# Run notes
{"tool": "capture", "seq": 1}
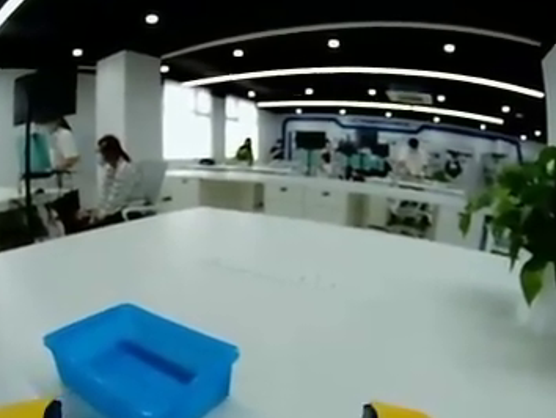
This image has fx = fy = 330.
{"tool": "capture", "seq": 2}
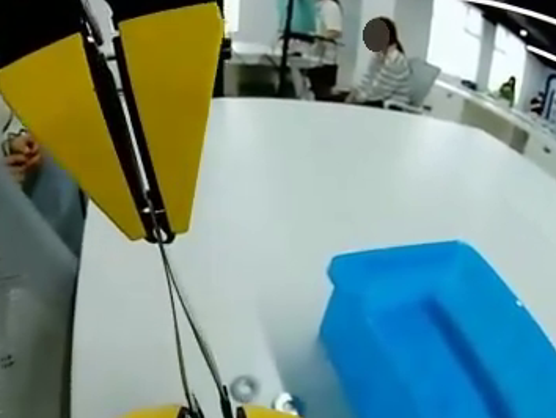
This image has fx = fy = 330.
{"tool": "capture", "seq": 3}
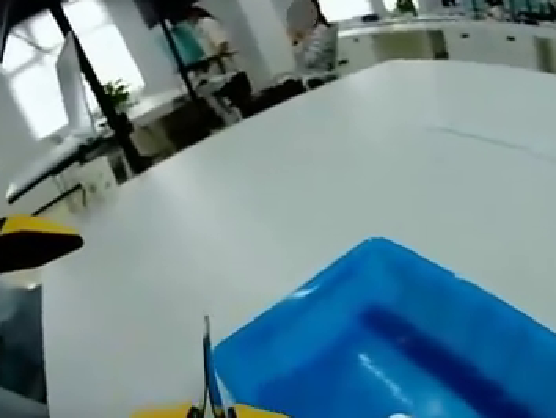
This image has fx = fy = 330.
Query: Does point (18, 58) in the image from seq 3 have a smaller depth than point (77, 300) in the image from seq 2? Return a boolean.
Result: false
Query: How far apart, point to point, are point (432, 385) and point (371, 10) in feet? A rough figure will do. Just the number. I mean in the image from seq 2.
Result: 13
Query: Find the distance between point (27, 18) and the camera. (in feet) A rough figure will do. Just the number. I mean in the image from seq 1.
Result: 7
